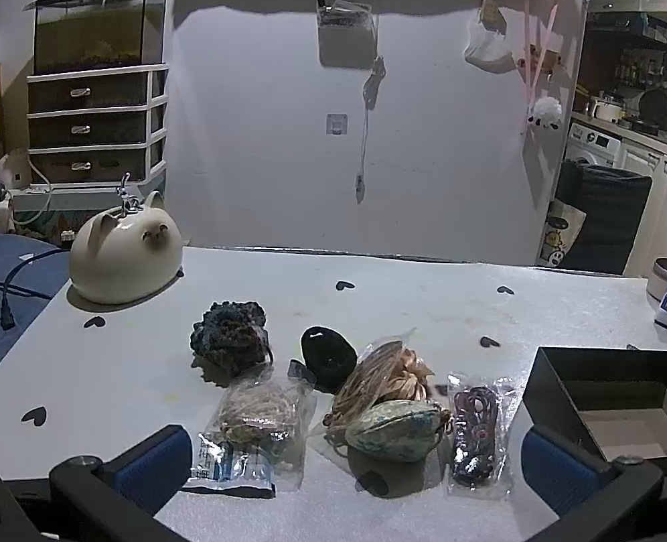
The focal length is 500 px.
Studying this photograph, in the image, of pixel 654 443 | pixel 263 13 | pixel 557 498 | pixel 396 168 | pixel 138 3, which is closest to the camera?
pixel 557 498

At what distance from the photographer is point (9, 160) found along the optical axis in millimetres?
1152

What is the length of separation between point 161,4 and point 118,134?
0.371 meters

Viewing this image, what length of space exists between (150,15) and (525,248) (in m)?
1.257

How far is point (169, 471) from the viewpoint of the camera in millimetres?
120

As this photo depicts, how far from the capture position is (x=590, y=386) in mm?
502

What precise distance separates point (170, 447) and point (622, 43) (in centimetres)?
392.2

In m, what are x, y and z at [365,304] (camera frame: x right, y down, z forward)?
(0.044, 0.046, 0.683)

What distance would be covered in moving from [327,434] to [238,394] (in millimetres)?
89

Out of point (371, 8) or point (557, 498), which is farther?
point (371, 8)

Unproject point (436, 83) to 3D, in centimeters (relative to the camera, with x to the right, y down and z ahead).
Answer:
(27.4, -51.3, 127.1)

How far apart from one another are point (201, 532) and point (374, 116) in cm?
117.5

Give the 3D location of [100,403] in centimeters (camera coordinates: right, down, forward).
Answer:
(-23.7, 12.9, 45.4)

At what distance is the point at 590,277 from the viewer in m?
0.837

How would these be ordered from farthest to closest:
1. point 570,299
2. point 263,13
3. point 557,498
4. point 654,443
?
point 263,13, point 570,299, point 654,443, point 557,498

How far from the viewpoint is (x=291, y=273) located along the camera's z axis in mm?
748

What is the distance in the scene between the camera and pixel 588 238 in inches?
59.41

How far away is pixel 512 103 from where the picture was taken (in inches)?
50.73

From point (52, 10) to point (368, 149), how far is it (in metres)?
0.929

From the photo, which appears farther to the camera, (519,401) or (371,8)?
(371,8)

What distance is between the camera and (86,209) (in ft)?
3.513

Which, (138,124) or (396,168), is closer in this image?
(138,124)

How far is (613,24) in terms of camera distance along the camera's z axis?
2.605m
